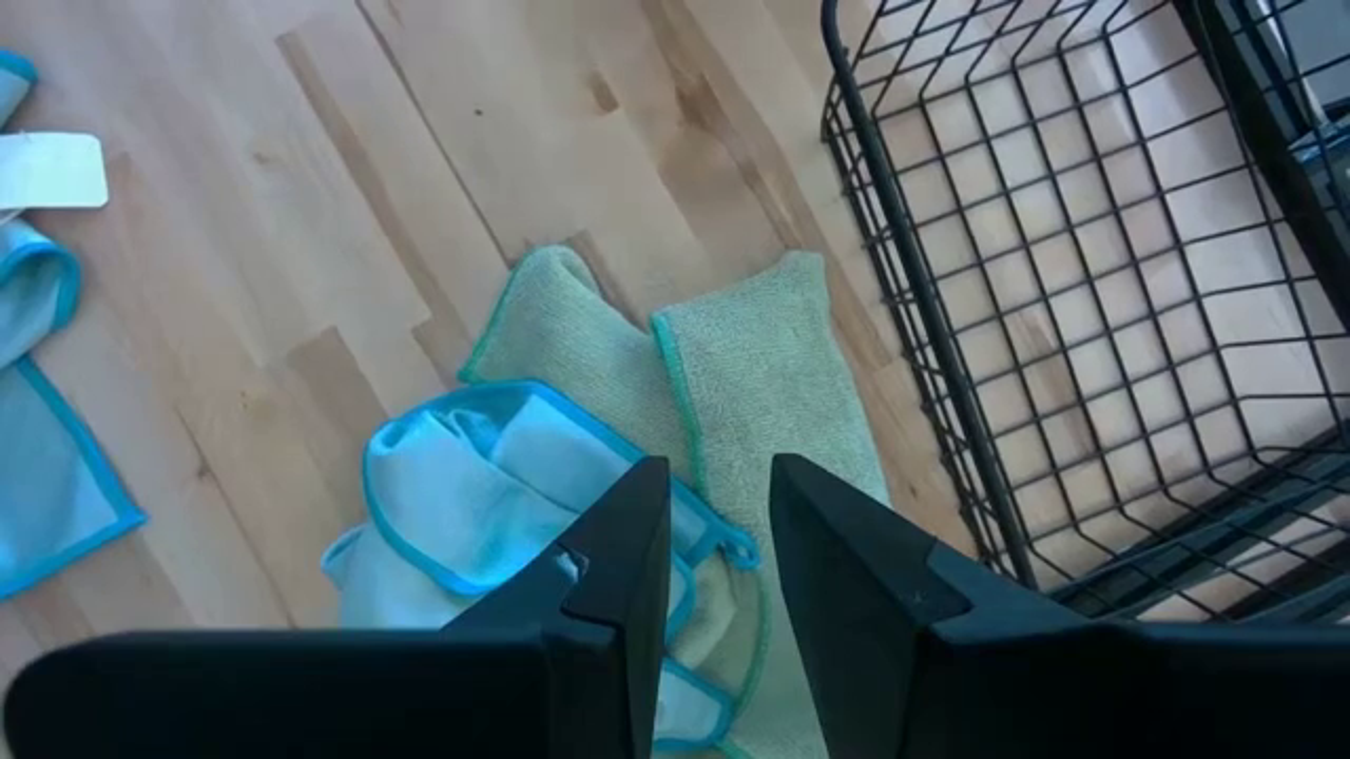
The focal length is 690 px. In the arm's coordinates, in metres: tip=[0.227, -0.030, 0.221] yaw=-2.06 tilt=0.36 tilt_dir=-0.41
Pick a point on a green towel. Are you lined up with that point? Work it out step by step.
Green towel: pixel (764, 391)
Going straight down, the gripper lands at: (710, 422)
Offset right in the image ≈ 0.023 m
Offset up in the image ≈ 0.012 m
Image right, in the arm's axes = (cos(yaw), sin(yaw)) = (cos(-2.06), sin(-2.06)) = (-0.470, -0.883)
Image up, in the arm's axes = (-sin(yaw), cos(yaw)) = (0.883, -0.470)
Move = offset right × image right + offset up × image up = 0.023 × (-0.470, -0.883) + 0.012 × (0.883, -0.470) = (0.000, -0.026) m
New position = tip + move = (0.227, -0.030) + (0.000, -0.026) = (0.227, -0.056) m
Length of the move = √(0.000² + (-0.026)²) = 0.026 m
Lined up (within 0.02 m)? 0.026 ≥ 0.02, so no
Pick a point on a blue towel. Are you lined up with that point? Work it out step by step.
Blue towel: pixel (490, 490)
Going straight down, the gripper lands at: (710, 422)
Offset right in the image ≈ -0.091 m
Offset up in the image ≈ -0.028 m
Image right, in the arm's axes = (cos(yaw), sin(yaw)) = (cos(-2.06), sin(-2.06)) = (-0.470, -0.883)
Image up, in the arm's axes = (-sin(yaw), cos(yaw)) = (0.883, -0.470)
Move = offset right × image right + offset up × image up = -0.091 × (-0.470, -0.883) + (-0.028) × (0.883, -0.470) = (0.018, 0.094) m
New position = tip + move = (0.227, -0.030) + (0.018, 0.094) = (0.245, 0.064) m
Length of the move = √(0.018² + 0.094²) = 0.096 m
Lined up (within 0.02 m)? 0.096 ≥ 0.02, so no
